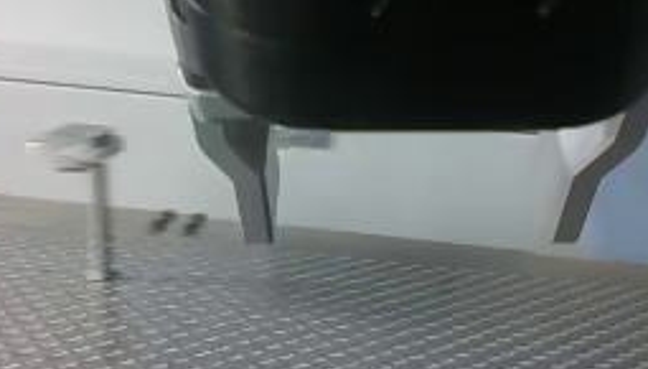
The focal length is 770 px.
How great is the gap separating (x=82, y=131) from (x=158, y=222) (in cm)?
19.2

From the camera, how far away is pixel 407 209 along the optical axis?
115.3cm

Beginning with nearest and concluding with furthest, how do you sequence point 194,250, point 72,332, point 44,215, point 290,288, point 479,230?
point 72,332 → point 290,288 → point 194,250 → point 44,215 → point 479,230

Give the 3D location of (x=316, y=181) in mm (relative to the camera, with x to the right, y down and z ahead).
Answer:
(-11, -4, 1161)

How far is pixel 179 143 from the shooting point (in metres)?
1.18

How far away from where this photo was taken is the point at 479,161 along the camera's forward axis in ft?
3.69

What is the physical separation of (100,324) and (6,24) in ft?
3.61

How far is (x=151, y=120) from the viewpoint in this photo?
117.0 centimetres

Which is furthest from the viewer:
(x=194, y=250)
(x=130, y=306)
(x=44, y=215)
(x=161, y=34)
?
(x=161, y=34)

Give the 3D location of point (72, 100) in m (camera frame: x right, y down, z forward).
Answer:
(-0.377, -0.126, 1.177)

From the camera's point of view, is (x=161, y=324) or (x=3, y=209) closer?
(x=161, y=324)

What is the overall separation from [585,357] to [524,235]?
64.4cm

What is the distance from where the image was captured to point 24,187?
1228 millimetres

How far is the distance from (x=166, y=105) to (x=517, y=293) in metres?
0.71

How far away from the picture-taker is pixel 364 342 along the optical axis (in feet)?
1.64

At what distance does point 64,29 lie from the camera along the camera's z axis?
4.684 feet

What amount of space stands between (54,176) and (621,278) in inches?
34.83

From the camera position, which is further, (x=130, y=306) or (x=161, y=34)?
(x=161, y=34)

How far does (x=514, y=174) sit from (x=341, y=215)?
0.864 feet

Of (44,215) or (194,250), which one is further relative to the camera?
(44,215)

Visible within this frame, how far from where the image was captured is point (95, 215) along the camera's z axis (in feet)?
1.82

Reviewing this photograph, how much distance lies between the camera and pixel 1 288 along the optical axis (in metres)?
0.54

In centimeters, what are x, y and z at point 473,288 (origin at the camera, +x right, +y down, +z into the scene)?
(11.8, 8.2, 60.0)
